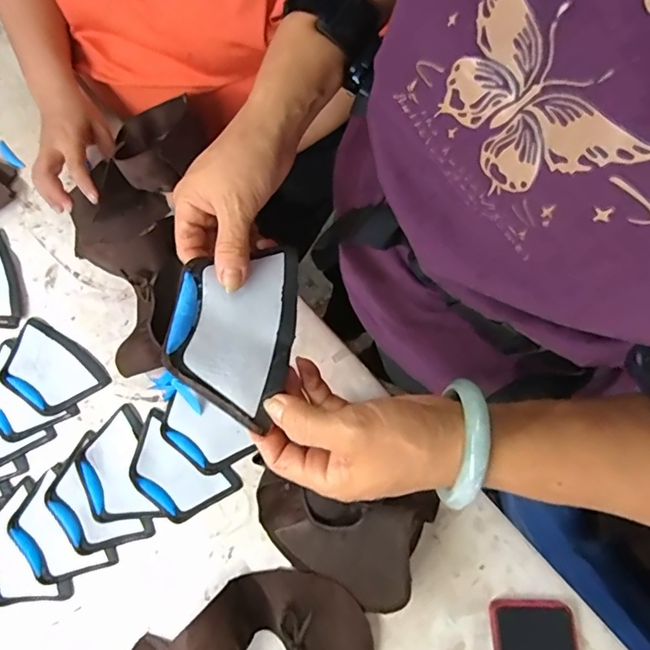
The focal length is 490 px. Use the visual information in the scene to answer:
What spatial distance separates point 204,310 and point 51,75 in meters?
0.444

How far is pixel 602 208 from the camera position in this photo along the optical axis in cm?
18.7

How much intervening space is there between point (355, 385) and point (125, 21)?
0.488 m

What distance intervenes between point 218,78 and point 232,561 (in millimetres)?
526

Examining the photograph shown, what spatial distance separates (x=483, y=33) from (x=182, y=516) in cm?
50.6

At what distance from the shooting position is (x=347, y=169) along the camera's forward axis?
0.403 m

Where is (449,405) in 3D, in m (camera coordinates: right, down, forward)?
(0.069, 0.044, 0.301)

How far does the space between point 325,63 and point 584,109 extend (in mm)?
186

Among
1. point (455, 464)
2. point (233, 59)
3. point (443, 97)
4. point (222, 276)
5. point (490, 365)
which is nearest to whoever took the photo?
point (443, 97)

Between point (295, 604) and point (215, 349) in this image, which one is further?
point (295, 604)

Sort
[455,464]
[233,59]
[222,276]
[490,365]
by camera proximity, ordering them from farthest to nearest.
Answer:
1. [233,59]
2. [490,365]
3. [222,276]
4. [455,464]

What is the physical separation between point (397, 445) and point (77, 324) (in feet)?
1.425

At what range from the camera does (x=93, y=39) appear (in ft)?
1.682

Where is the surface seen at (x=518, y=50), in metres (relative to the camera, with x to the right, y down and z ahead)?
(0.078, -0.113, 0.197)

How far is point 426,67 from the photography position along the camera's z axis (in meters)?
0.233

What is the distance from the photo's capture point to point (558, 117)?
192 mm

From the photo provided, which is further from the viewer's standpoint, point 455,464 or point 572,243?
point 455,464

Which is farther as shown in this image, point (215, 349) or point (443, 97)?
point (215, 349)

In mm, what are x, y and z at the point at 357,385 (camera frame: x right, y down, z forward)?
(32, 64, 566)

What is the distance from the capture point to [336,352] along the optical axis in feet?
1.881

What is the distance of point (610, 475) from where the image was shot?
274 millimetres

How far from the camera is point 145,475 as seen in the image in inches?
20.43

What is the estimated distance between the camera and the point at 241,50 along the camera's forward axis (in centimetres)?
47.5
